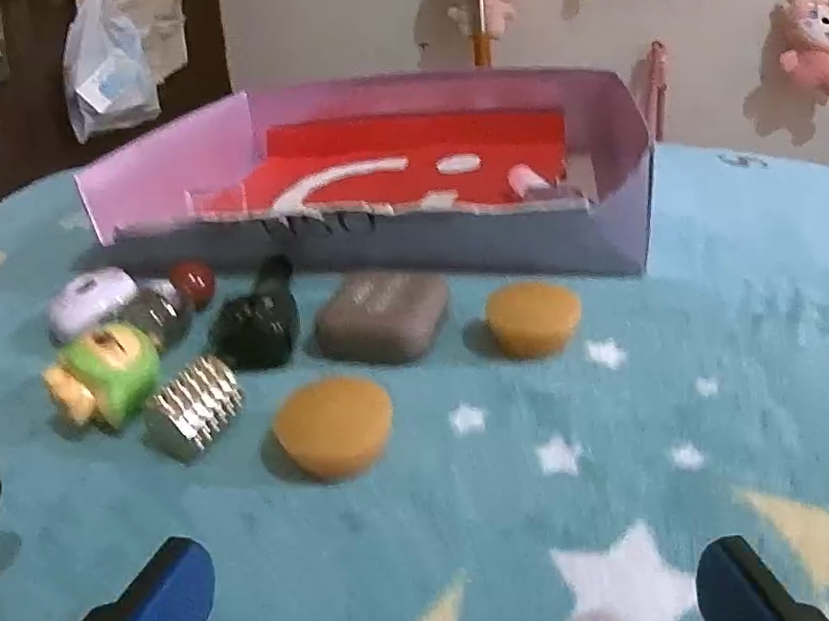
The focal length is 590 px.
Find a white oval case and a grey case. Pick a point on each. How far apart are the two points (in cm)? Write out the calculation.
White oval case: pixel (93, 299), depth ≈ 24.8 cm
Grey case: pixel (382, 318), depth ≈ 21.5 cm
Offset in the image plane ≈ 15.1 cm
Depth offset = 24.8 − 21.5 = 3.3 cm
Straight-line distance = √(offset in the image plane² + depth offset²) = √(15.1² + 3.3²) = 15.5 cm
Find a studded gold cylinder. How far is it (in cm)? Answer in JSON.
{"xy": [194, 414], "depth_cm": 18.0}
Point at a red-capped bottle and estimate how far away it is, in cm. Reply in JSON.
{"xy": [179, 299], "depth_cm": 23.9}
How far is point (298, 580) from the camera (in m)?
0.146
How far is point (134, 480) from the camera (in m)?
0.180
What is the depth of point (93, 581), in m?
0.145
